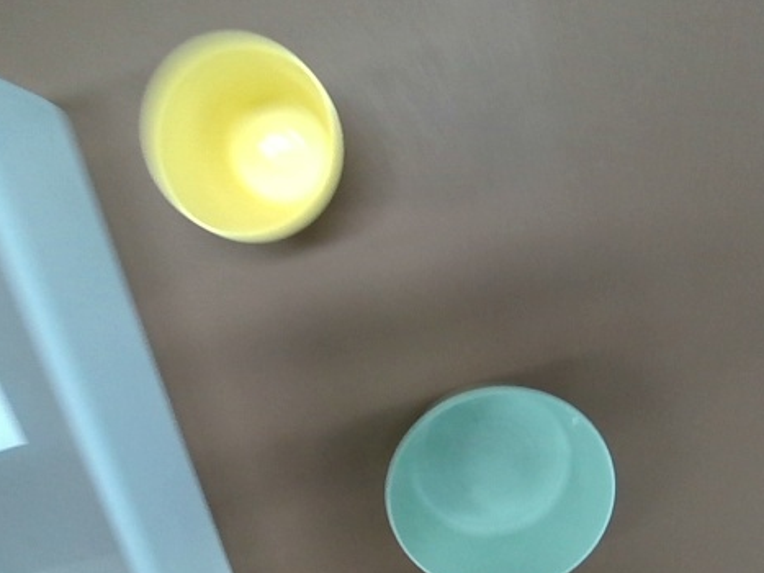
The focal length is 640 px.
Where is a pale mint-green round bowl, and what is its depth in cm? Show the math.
Pixel: (501, 478)
Endpoints: (386, 491), (614, 491)
Apparent size = 614 - 386 = 228 px
True size ≈ 12.4 cm
Distance = focal length · true size / apparent size = 640 · 12.4 / 228 = 34.8 cm
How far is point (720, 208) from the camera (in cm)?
33.5
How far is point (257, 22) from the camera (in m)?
0.314
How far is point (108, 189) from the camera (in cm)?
33.7
